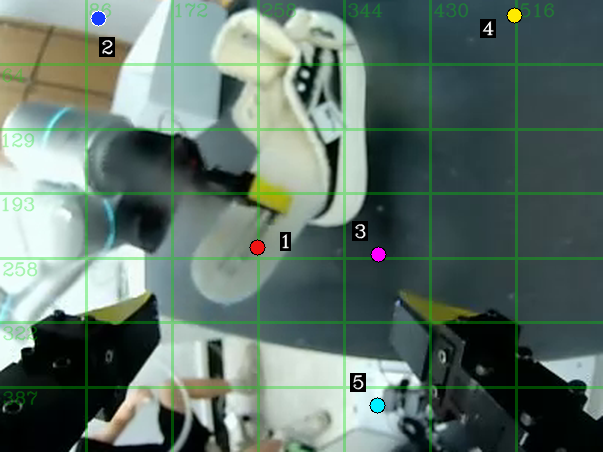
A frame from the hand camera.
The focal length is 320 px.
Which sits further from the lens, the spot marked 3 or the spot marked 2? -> Looks like the spot marked 2.
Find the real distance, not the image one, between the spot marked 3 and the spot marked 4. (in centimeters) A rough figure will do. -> Close to 27 centimeters.
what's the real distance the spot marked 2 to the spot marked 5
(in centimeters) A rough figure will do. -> It's about 243 centimeters.
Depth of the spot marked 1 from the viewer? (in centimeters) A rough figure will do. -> Around 28 centimeters.
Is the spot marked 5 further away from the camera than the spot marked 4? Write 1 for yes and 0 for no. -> 1
